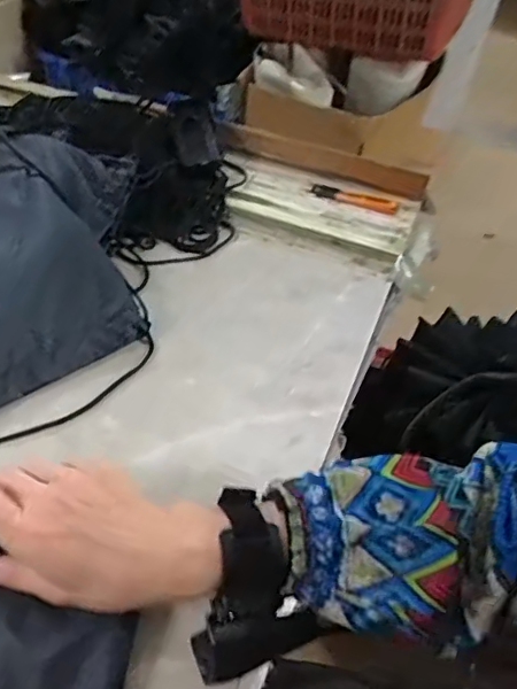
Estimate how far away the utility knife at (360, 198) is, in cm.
76.4
